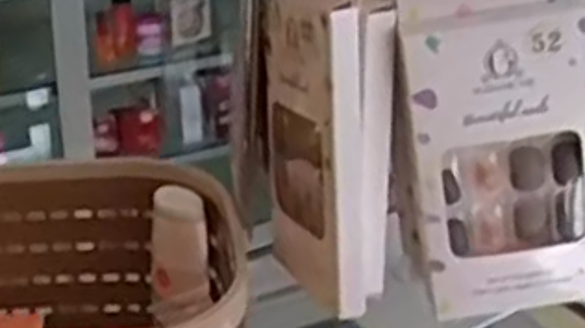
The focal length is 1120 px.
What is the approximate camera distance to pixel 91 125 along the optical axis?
75.68 inches

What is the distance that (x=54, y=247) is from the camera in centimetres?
54.9

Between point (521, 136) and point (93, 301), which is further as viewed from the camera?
point (93, 301)

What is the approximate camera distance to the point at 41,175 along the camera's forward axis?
1.739 feet

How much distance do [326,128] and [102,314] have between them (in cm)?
20.9

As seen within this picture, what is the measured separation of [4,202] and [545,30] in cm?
27.2

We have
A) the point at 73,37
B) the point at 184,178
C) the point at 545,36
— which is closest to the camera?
the point at 545,36

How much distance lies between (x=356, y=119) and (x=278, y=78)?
0.052 metres

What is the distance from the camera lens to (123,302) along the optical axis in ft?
1.848

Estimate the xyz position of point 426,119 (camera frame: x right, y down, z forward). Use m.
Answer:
(0.049, -0.016, 0.415)

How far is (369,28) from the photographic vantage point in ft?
1.341

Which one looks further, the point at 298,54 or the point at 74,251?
the point at 74,251

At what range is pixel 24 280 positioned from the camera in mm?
552

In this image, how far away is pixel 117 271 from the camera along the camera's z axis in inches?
21.89

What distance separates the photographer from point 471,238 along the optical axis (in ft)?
1.444

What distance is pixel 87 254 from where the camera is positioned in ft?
1.818

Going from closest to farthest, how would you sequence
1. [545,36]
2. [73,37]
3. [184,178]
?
[545,36], [184,178], [73,37]

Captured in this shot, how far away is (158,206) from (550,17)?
0.664 ft

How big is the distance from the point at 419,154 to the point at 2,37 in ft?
6.443

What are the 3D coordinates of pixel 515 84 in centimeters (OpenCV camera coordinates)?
(8.0, -2.9, 40.9)

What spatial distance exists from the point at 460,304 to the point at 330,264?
2.12 inches

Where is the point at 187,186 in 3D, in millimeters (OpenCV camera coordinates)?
(-48, 10, 516)

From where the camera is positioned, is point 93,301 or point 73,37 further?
point 73,37
